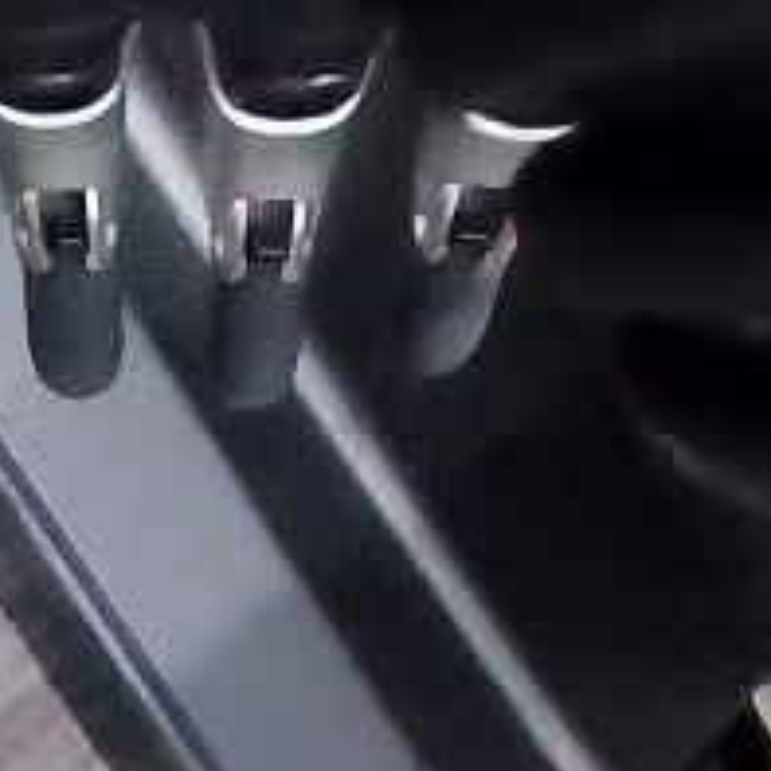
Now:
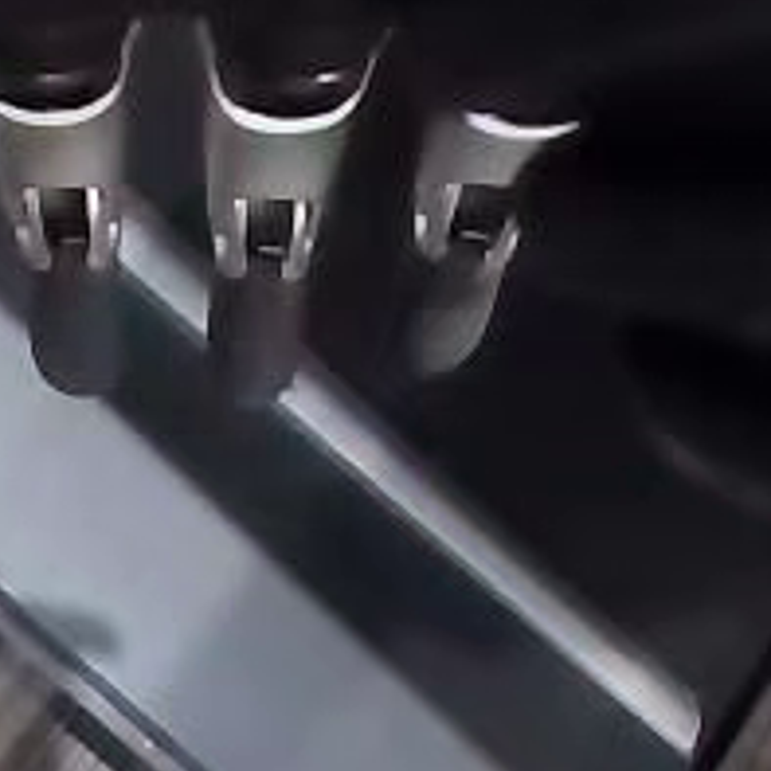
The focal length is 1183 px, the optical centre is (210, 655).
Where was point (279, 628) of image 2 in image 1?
[293, 637]
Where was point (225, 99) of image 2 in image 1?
on the gripper
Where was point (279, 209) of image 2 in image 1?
on the gripper
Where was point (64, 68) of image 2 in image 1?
on the gripper
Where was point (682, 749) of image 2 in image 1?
out of view
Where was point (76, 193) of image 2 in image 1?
on the gripper
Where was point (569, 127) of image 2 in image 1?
on the gripper
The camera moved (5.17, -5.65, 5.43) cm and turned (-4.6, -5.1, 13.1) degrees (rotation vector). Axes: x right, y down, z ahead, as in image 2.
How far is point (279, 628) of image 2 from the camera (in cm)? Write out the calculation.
Match in image 1: (293, 637)
Lens distortion: small
Without the rotation = (293, 637) rotated by (4.6, 5.1, -13.1) degrees = (382, 511)
Shift in y = 511 − 628 = -117 px
Pixels from centre = 511 − 655 = -144 px
Depth = (focal length × move down − pixels from centre × move ahead) ÷ shift = (1183 × (-5.65) − (-144) × 5.43) ÷ (-117) = (-6683.95 − (-781.92)) ÷ (-117) = -5902.03 ÷ (-117) = 50.4 cm
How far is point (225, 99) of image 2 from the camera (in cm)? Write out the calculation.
Match in image 1: it moves with the camera, so can't triangulate
Depth ≈ 12.2 cm
